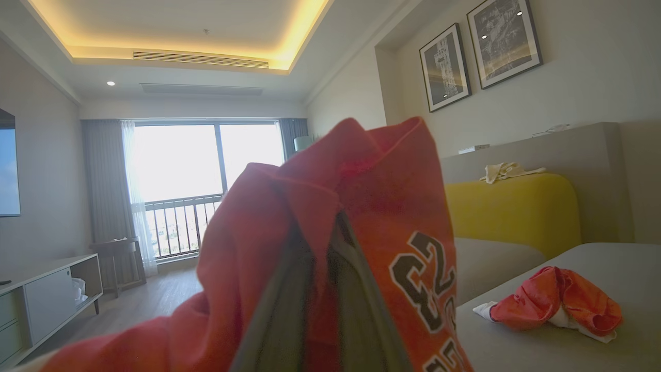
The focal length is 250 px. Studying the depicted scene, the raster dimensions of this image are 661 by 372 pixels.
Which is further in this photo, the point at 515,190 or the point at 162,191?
the point at 162,191

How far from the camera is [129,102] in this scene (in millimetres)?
2860

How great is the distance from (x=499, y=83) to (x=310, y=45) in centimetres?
174.2

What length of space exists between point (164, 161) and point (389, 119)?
9.082ft

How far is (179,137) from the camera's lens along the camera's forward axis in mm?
3250

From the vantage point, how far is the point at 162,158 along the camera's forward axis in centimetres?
313.3

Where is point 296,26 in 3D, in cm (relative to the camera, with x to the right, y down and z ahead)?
(-31.5, -149.3, 245.1)

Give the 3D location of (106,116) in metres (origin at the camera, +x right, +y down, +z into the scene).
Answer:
(-2.497, -0.696, 2.752)

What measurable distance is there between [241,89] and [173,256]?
2.213 m

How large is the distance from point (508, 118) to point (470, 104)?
30.2 centimetres

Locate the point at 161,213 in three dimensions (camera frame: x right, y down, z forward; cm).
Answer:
(-203.9, 42.5, 305.0)

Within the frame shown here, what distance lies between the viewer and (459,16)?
187.9 cm

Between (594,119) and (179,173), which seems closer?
(594,119)

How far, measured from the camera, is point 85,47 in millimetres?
2262

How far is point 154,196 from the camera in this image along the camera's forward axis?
119.85 inches

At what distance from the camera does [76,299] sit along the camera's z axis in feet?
5.203

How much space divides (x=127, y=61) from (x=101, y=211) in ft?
5.124

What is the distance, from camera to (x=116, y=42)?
233.9 centimetres

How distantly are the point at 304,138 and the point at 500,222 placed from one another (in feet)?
8.125

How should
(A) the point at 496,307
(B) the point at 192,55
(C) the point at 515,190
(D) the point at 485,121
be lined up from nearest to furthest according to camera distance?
(A) the point at 496,307
(C) the point at 515,190
(D) the point at 485,121
(B) the point at 192,55

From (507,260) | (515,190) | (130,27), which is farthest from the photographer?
(130,27)

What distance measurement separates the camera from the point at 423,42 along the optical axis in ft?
7.112

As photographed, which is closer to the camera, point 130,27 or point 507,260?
point 507,260
